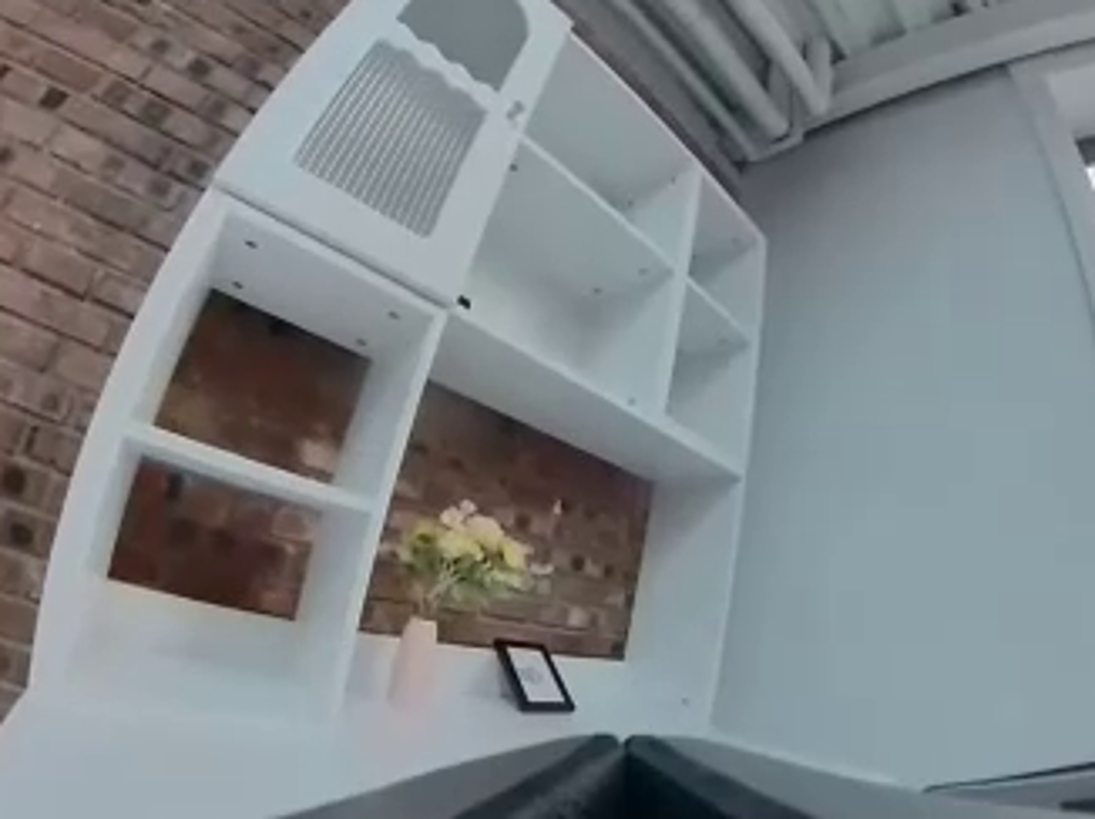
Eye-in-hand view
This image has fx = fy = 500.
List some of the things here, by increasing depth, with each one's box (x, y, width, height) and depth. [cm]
pink vase: [390, 618, 47, 90], 64.5 cm
yellow flower bouquet: [396, 500, 155, 118], 70.5 cm
black photo frame: [494, 638, 80, 74], 83.8 cm

